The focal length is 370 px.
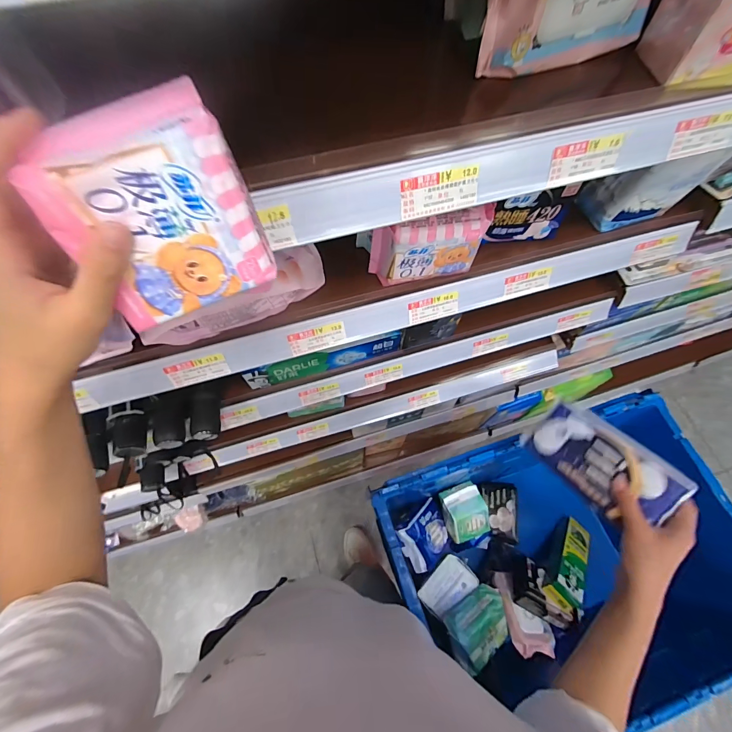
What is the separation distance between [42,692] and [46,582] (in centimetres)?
10.4

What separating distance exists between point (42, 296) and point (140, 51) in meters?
0.269

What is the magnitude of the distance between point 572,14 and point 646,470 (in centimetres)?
46.5

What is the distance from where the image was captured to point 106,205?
0.182 metres

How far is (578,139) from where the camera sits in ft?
0.945

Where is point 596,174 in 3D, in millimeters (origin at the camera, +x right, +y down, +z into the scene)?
(193, -160, 309)

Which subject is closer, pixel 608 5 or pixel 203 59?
pixel 608 5

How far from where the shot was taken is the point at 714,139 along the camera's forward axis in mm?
320

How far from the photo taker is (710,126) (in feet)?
1.018

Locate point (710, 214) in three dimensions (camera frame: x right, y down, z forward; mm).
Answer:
(441, -194, 473)

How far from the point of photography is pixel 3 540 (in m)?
0.267

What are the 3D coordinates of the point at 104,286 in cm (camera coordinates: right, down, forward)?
(-14.1, -4.3, 19.9)

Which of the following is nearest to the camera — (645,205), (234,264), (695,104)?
(234,264)

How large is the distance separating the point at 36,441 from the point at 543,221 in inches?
20.10

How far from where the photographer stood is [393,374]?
611 mm

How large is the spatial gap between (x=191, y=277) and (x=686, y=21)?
1.340 ft

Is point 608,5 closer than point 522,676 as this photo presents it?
Yes

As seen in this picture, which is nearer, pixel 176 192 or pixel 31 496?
pixel 176 192

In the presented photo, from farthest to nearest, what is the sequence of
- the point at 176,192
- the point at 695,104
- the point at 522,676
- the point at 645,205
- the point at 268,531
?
1. the point at 268,531
2. the point at 522,676
3. the point at 645,205
4. the point at 695,104
5. the point at 176,192

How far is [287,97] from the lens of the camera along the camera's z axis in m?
0.419

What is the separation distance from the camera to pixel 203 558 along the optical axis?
140.5cm

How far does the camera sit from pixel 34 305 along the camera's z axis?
192mm

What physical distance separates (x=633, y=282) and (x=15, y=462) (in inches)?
31.50
